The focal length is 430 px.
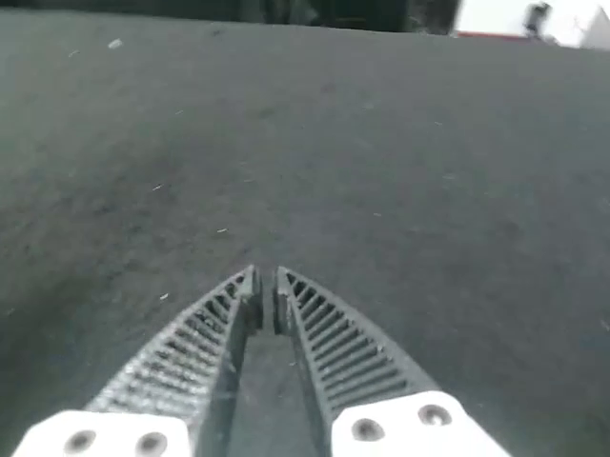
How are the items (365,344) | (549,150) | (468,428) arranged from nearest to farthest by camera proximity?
(468,428)
(365,344)
(549,150)

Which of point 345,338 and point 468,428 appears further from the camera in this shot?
point 345,338

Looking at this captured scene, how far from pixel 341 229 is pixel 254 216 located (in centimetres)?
5.2

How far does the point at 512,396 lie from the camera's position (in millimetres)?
193

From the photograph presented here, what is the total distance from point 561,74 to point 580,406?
0.830 feet

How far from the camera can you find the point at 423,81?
333 mm

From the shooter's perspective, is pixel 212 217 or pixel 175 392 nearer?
pixel 175 392

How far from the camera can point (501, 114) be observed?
30.6cm

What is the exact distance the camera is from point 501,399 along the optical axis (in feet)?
0.63

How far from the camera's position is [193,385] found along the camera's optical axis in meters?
0.09

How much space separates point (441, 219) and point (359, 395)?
0.598 ft

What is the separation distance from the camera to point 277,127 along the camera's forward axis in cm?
30.7

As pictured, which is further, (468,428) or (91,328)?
(91,328)

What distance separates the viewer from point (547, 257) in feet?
0.77

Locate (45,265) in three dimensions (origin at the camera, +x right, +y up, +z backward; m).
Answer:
(-0.142, -0.023, -0.243)

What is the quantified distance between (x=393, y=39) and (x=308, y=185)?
184 mm

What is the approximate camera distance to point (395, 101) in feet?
1.05

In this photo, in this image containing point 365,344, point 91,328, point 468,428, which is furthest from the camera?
point 91,328

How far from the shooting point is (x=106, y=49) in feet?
1.25

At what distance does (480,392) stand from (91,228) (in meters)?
0.23

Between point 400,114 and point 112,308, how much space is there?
0.740 feet

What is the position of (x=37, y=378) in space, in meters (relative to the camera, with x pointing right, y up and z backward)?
(-0.123, -0.072, -0.203)

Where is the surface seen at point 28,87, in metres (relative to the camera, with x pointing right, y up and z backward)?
(-0.219, 0.111, -0.350)
